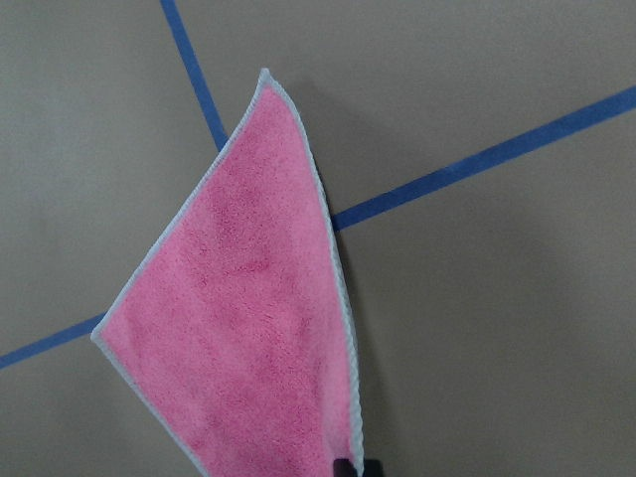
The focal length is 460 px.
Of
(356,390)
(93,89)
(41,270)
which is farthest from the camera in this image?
(41,270)

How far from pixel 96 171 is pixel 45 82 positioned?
8.5cm

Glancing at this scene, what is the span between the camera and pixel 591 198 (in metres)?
0.228

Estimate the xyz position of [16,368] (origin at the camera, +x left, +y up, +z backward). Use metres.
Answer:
(0.259, -0.113, -0.392)

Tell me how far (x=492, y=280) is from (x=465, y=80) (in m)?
0.108

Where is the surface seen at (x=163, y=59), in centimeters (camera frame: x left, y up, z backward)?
(10.6, 12.1, -31.3)

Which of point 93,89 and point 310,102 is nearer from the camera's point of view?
point 310,102

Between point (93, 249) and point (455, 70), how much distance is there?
0.284 m

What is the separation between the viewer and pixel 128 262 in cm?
33.8

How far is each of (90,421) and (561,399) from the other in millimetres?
339

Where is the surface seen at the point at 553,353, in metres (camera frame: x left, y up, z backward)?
(-0.123, -0.061, -0.241)

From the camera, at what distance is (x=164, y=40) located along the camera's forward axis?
312 mm

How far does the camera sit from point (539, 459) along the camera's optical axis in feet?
0.810

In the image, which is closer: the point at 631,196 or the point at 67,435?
the point at 631,196

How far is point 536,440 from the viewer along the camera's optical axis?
0.810 feet

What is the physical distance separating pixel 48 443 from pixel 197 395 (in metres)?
0.175

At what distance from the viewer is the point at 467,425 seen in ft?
0.850

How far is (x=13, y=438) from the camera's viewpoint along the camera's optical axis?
401mm

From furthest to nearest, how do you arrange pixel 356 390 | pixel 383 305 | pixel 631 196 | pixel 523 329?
1. pixel 383 305
2. pixel 523 329
3. pixel 631 196
4. pixel 356 390

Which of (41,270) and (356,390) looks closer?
(356,390)

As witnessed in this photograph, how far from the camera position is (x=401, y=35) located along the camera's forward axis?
0.255 meters

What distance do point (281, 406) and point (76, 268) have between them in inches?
7.79

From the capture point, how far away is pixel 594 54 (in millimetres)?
223
